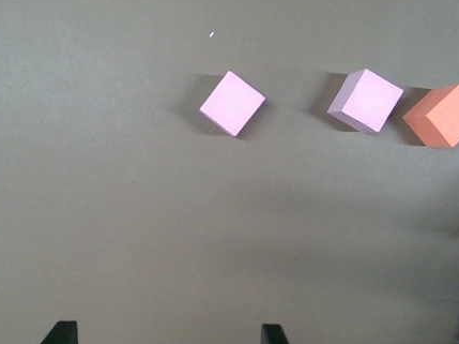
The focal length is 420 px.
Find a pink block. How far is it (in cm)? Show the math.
Pixel: (232, 103)
Edge pixels: (216, 124), (246, 85)
Size in the image = √((246 − 216)² + (124 − 85)²) = 49 px
Physical size ≈ 6.3 cm
Depth = focal length × physical size ÷ size in the image = 420 × 6.3 ÷ 49 = 54.0 cm
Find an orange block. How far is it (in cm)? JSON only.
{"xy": [446, 114], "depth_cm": 55.0}
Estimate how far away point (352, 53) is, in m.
0.595
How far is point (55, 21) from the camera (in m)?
0.577
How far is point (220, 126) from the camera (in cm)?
60.5
